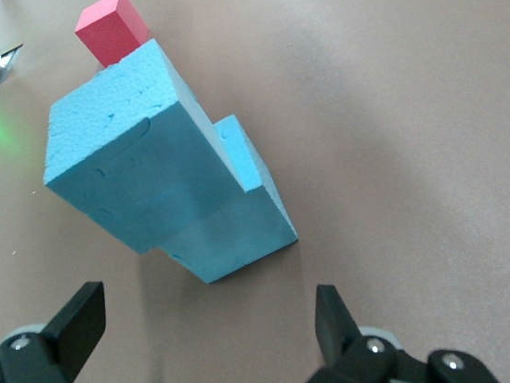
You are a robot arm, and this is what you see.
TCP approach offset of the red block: 11.1 inches
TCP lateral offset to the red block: left 5.3 inches
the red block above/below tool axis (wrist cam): up 7.2 inches
